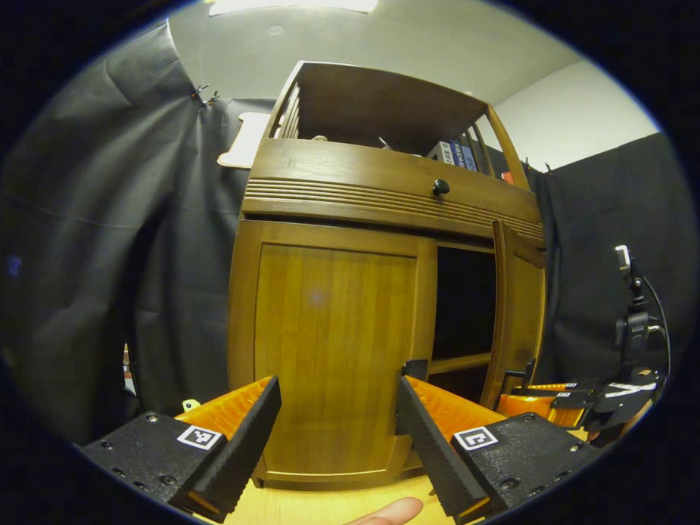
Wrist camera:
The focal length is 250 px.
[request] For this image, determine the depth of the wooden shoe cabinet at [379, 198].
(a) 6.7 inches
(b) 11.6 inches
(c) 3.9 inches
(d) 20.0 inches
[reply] b
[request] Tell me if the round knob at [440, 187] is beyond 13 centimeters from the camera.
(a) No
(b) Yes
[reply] b
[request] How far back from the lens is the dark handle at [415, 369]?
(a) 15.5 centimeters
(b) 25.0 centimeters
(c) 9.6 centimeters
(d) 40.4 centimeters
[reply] b
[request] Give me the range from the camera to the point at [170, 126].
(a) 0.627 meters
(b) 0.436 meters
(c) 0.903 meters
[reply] b
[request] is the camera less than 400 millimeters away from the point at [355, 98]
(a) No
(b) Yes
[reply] a
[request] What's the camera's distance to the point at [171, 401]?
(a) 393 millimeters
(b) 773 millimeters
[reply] a
